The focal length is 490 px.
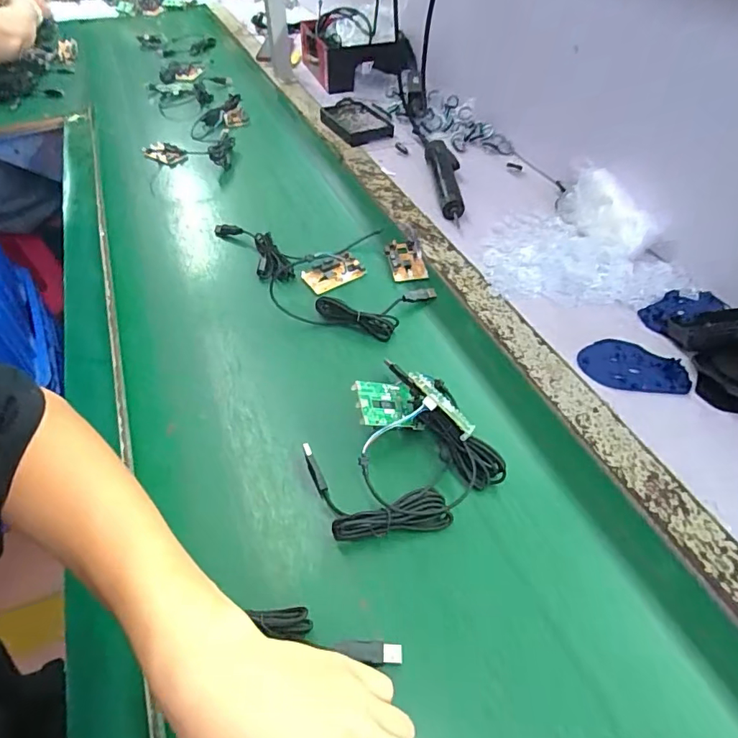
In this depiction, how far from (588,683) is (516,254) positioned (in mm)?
494

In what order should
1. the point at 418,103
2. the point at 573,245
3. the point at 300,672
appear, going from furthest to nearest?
the point at 418,103 > the point at 573,245 > the point at 300,672

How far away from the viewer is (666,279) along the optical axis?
0.66 m

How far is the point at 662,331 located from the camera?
1.954 ft

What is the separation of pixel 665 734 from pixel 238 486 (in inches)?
14.25

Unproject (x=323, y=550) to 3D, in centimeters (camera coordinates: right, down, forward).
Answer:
(-3.9, 15.1, 40.7)

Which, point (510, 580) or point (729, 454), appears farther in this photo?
point (729, 454)

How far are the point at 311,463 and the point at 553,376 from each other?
278 millimetres

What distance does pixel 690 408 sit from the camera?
51.7cm

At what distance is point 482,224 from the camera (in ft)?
2.44

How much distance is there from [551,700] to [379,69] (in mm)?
1246

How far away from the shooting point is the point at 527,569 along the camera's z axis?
15.97 inches

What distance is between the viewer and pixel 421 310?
0.61 metres

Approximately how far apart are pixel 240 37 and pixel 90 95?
0.66 metres

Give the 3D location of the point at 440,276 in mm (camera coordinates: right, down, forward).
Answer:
(94, -123, 651)

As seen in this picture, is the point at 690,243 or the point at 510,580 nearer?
the point at 510,580

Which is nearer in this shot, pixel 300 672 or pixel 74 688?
pixel 300 672

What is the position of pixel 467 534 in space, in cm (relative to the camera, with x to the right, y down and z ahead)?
(8.4, 14.2, 42.1)

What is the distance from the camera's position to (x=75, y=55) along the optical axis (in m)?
1.39

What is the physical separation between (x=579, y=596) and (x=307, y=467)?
24.5 centimetres

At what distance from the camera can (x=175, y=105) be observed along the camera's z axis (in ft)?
3.62

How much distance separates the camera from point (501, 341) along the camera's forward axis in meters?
0.57

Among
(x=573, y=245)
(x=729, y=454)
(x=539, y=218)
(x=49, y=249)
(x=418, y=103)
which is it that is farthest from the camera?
(x=49, y=249)
